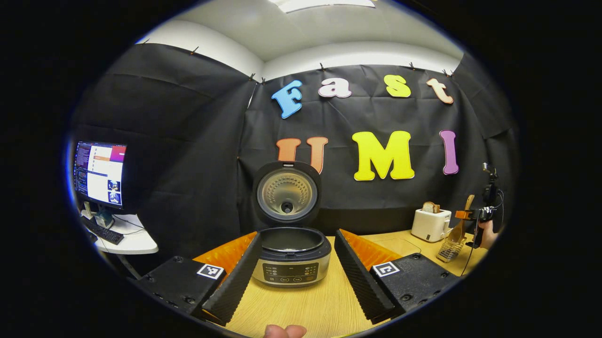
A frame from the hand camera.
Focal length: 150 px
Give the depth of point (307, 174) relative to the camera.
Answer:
I'd say 43.8 centimetres.
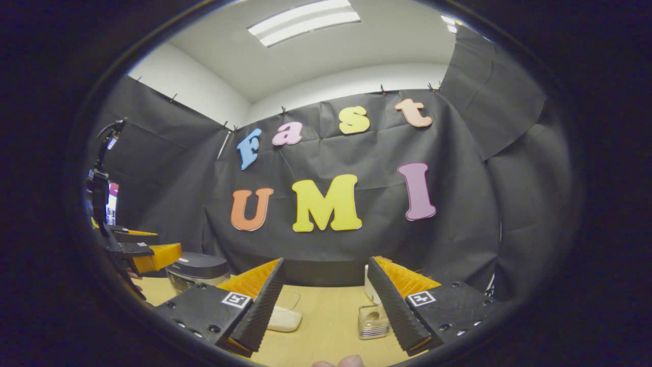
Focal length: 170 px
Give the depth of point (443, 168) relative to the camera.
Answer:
I'd say 69.0 centimetres.
